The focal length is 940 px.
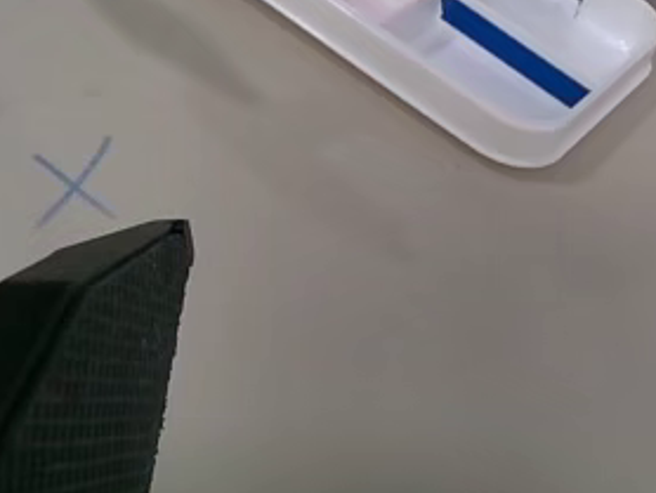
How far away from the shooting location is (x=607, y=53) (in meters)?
0.274

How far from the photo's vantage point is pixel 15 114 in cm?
24.6

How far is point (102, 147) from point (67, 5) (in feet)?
0.198

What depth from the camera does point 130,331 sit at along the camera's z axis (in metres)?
0.087

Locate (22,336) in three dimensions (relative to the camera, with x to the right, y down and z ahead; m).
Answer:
(-0.022, 0.007, 0.072)

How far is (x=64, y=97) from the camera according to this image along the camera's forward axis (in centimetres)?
25.2

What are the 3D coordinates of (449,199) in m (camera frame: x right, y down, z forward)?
(0.032, -0.012, 0.240)

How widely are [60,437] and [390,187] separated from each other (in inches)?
6.88

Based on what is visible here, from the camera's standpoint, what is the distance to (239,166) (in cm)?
24.2

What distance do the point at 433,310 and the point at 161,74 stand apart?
0.105 meters

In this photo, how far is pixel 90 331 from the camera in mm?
77

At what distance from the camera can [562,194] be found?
245 mm

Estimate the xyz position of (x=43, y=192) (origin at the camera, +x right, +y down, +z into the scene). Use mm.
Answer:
(-68, -13, 230)

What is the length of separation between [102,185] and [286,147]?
1.86 inches

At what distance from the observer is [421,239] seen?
23.0 centimetres

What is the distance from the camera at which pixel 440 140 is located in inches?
10.05

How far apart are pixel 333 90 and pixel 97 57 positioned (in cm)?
6.6
